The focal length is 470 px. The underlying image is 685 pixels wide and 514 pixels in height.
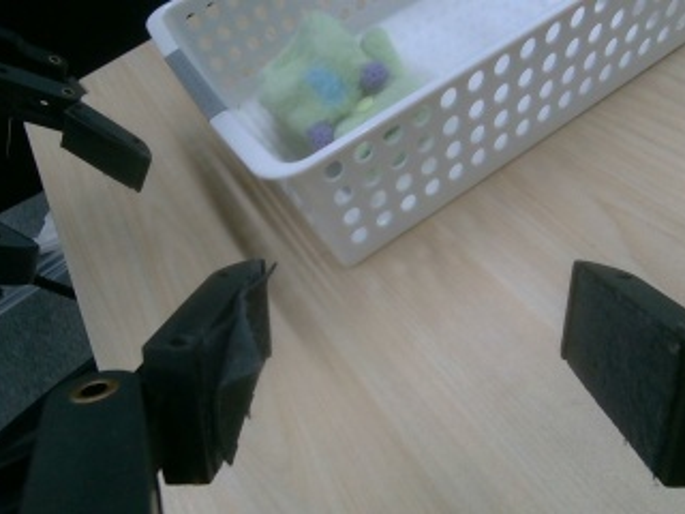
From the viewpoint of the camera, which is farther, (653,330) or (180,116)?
(180,116)

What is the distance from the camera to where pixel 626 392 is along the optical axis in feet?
0.256

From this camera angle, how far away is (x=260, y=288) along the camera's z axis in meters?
0.090

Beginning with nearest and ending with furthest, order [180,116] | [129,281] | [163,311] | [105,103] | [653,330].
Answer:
1. [653,330]
2. [163,311]
3. [129,281]
4. [180,116]
5. [105,103]

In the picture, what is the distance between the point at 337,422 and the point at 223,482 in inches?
2.17

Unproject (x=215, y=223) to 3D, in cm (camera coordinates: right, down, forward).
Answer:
(-7.9, -2.1, 29.8)

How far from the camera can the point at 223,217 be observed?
0.299 meters

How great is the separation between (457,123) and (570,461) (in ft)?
0.486

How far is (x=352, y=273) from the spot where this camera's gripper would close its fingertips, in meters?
0.135

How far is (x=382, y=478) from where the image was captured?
0.610 feet

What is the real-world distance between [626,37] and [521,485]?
22.9 centimetres

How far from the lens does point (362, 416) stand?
20.2 centimetres

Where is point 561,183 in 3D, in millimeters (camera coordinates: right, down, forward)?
(117, -39, 240)

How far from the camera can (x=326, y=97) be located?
0.866 ft

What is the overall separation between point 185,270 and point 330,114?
0.125 metres

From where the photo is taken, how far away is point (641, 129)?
24.4cm

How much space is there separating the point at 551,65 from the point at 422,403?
17.1cm

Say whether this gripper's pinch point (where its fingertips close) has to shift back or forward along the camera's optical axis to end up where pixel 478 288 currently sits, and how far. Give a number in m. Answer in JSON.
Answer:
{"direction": "forward", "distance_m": 0.108}

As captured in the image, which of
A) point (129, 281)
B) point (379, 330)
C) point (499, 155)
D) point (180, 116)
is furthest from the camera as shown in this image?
point (180, 116)

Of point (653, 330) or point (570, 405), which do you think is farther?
point (570, 405)

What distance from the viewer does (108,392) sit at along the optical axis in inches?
2.55

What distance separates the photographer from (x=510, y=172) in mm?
253

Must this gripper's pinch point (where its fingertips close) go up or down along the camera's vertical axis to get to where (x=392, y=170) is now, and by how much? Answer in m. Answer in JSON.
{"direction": "up", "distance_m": 0.045}

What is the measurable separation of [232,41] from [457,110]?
0.677 feet

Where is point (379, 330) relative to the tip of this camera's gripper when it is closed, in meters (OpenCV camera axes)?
(0.002, 0.029, 0.111)

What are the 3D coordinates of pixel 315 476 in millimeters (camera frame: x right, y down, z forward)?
(-11, 91, 194)

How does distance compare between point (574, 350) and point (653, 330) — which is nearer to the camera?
point (653, 330)
